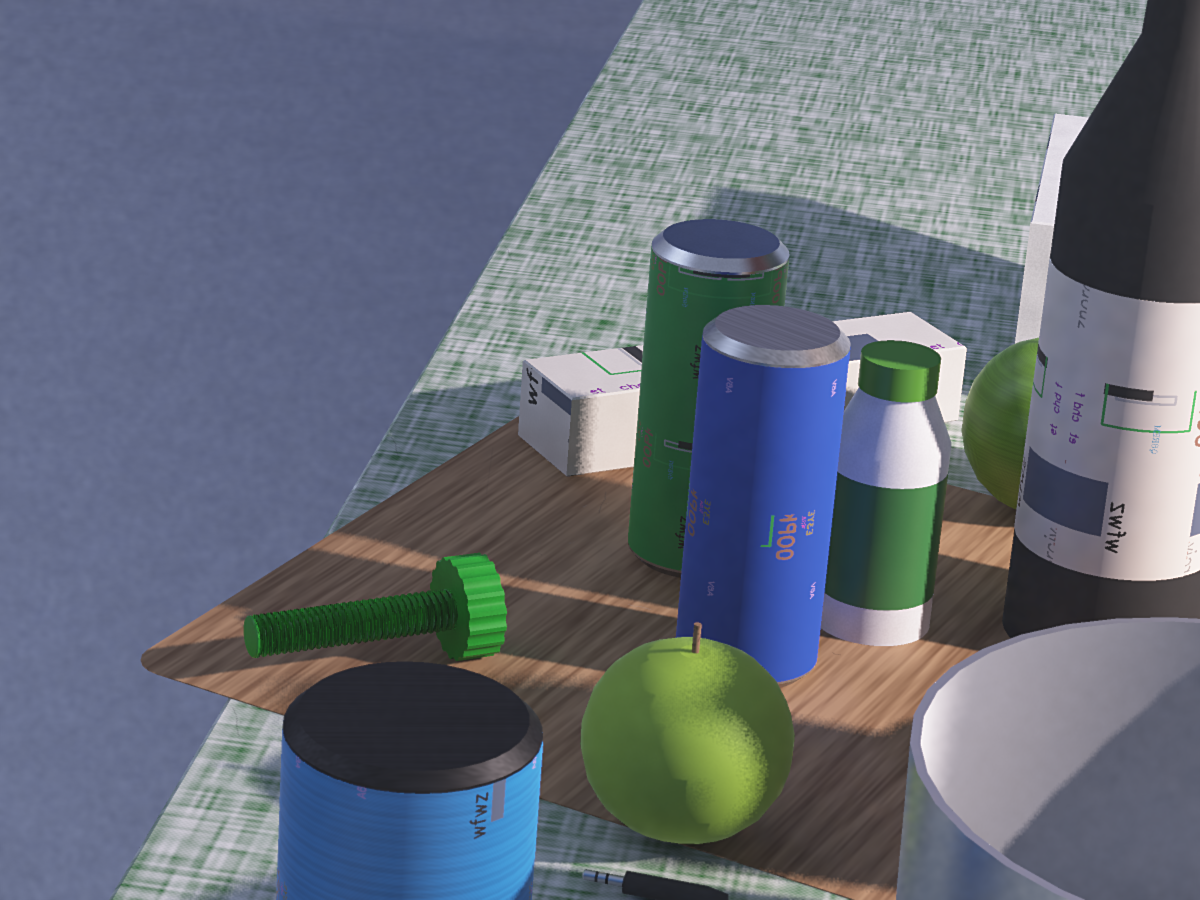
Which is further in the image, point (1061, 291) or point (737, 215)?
point (737, 215)

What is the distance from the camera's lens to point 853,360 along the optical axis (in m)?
1.405

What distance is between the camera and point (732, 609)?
1.173 metres

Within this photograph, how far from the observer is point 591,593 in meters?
1.255

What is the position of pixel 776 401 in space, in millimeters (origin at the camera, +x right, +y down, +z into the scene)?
(62, -17, 1139)

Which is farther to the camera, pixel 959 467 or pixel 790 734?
pixel 959 467

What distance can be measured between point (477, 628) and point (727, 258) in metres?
0.171

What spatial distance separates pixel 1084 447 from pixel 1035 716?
219mm

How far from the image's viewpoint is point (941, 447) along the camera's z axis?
1.209 m

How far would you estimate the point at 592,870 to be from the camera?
1052 mm

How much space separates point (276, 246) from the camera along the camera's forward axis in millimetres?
3527

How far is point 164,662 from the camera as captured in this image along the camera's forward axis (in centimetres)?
117.7

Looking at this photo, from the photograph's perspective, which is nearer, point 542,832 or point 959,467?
point 542,832

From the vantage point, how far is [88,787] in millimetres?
2410

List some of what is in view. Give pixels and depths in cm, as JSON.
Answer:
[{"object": "plug", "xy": [656, 886], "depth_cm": 104.4}, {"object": "can", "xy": [764, 484], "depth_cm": 115.2}]

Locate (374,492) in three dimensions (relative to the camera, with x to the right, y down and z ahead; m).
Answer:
(-0.093, 0.017, 1.330)

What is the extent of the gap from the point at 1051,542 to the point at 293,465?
182.8cm

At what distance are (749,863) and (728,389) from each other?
174 millimetres
